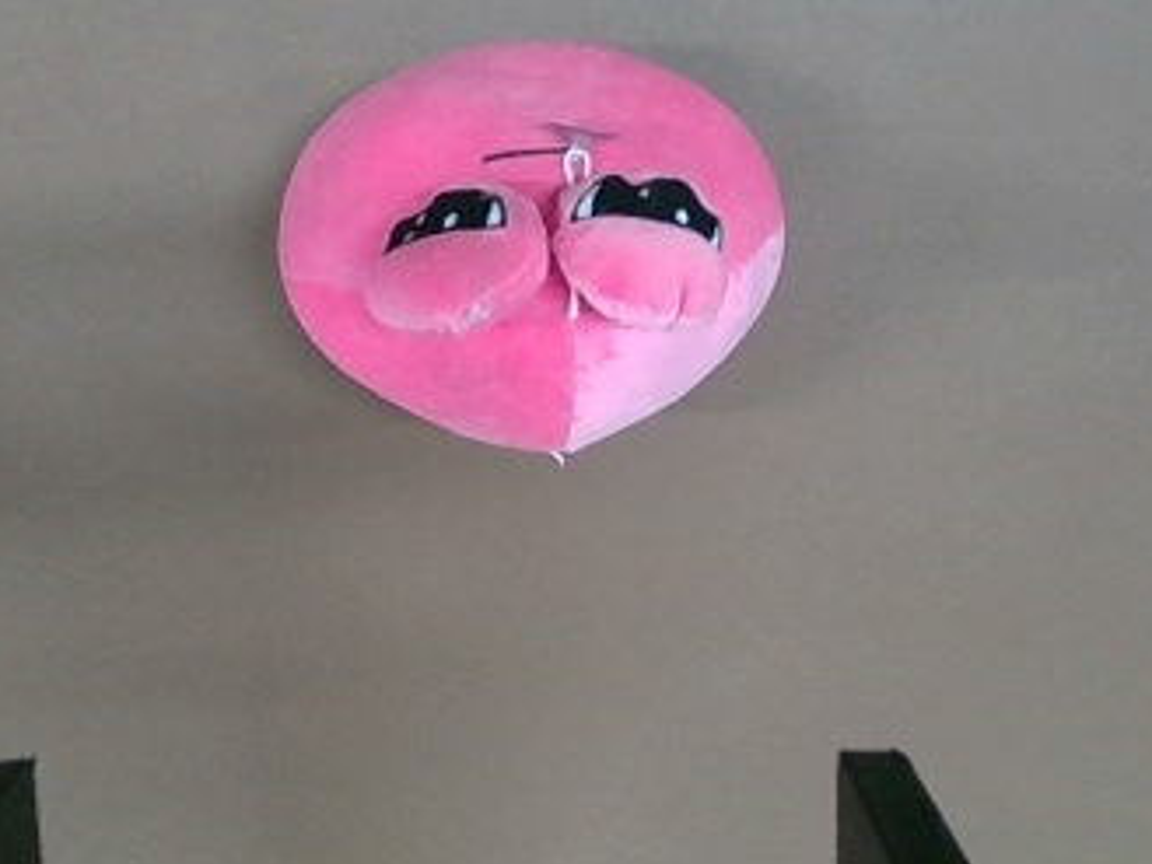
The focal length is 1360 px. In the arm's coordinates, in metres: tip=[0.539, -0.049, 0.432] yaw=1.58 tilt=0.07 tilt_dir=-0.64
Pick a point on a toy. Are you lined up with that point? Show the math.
Toy: at (530, 278)
Spot straight below the gripper: (526, 316)
Offset right in the picture ≈ 0.003 m
Offset up in the picture ≈ 0.018 m
Picture right, in the arm's axes = (cos(yaw), sin(yaw)) = (cos(1.58), sin(1.58)) = (-0.009, 1.000)
Picture up, in the arm's axes = (-sin(yaw), cos(yaw)) = (-1.000, -0.009)
Move = offset right · picture right + offset up · picture up = 0.003 · (-0.009, 1.000) + 0.018 · (-1.000, -0.009) = (-0.018, 0.003) m
Goal = tip + move = (0.539, -0.049) + (-0.018, 0.003) = (0.521, -0.046) m
Distance to move = √((-0.018)² + 0.003²) = 0.018 m
Lined up (within 0.02 m)? 0.018 < 0.02, so yes
